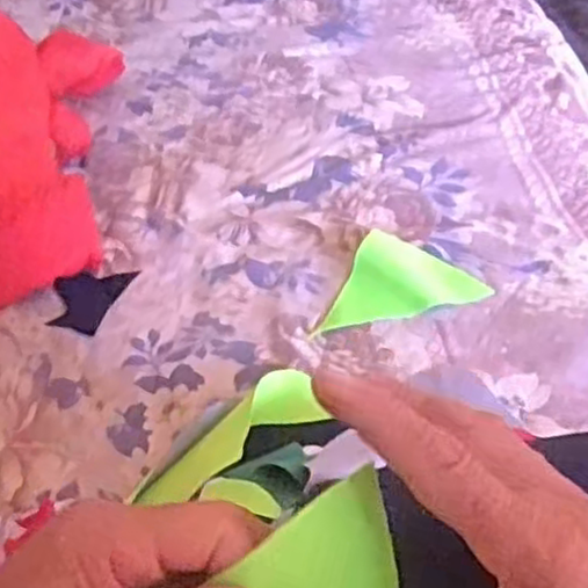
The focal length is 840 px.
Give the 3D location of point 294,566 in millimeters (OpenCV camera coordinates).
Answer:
(0, 83, 258)

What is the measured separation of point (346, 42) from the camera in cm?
127.6

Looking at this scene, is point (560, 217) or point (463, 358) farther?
point (560, 217)

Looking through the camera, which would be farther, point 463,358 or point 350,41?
point 350,41

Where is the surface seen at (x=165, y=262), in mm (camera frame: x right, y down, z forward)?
(-142, -34, 920)

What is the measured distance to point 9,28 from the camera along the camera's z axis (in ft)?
3.503

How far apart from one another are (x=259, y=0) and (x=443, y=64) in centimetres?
33.8

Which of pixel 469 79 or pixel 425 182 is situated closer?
pixel 425 182

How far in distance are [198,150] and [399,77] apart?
31.7 cm

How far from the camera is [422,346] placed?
0.845 metres

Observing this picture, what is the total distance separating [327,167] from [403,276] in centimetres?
21.7

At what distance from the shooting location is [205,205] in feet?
3.257

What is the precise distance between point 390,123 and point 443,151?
89mm

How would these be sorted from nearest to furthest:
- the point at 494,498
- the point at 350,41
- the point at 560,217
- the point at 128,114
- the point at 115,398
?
the point at 494,498
the point at 115,398
the point at 560,217
the point at 128,114
the point at 350,41

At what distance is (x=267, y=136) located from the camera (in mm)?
1107

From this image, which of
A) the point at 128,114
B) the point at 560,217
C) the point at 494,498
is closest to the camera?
the point at 494,498

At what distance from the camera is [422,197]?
101.0cm

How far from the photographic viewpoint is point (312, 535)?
0.860 feet

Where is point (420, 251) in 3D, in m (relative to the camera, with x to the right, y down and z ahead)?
(0.133, -0.045, 0.897)

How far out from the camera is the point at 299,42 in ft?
4.202

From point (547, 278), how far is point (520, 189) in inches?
6.23

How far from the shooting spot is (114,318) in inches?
33.49

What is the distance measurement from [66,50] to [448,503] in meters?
0.985
